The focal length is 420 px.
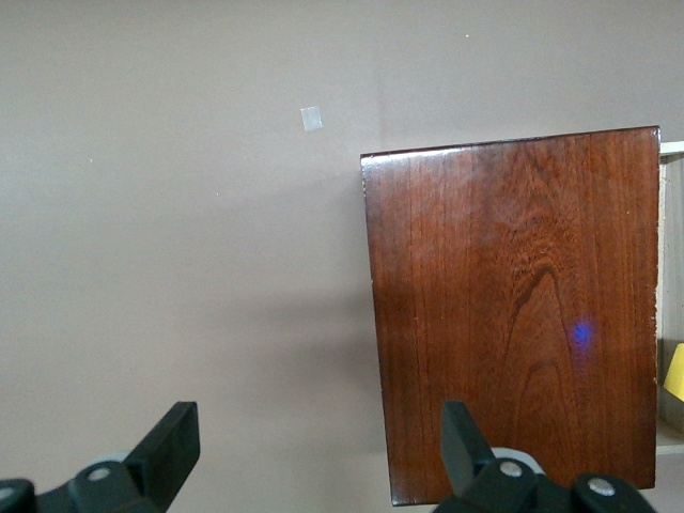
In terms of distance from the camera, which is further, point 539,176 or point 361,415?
point 361,415

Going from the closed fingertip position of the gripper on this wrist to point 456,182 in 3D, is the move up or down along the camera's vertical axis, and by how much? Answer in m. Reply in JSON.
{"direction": "up", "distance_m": 0.131}

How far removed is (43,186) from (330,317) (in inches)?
17.65

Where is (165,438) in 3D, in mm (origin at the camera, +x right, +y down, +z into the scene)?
(-55, 54, 126)

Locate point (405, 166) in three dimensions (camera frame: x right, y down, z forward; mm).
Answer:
(52, -82, 359)

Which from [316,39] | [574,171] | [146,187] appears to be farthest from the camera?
[146,187]

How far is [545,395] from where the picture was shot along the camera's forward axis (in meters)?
0.39

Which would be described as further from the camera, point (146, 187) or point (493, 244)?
point (146, 187)

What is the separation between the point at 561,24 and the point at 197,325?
64.2cm

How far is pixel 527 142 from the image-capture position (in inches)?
13.95

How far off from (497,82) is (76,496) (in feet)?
1.95

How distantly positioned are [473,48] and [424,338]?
1.290 ft

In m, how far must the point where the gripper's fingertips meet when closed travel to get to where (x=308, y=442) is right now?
0.51

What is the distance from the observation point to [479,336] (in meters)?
0.38

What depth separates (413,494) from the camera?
404 millimetres

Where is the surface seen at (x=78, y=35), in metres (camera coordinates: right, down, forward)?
(-0.357, -0.301, 0.549)

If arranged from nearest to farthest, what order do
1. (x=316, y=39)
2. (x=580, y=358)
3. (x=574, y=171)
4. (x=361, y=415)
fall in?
(x=574, y=171), (x=580, y=358), (x=316, y=39), (x=361, y=415)

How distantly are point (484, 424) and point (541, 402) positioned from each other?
57 millimetres

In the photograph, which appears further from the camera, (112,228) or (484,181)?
(112,228)

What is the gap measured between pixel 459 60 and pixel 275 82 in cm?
24.4

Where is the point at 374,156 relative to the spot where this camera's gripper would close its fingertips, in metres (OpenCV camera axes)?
(0.036, -0.153, 0.195)

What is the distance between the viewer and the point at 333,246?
1.909ft

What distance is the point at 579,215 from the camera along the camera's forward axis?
361 millimetres

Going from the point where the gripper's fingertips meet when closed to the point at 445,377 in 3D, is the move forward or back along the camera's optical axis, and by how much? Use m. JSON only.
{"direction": "forward", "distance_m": 0.222}

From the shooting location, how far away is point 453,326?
14.91 inches

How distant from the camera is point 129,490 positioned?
105 mm

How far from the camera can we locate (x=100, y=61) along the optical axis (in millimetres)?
553
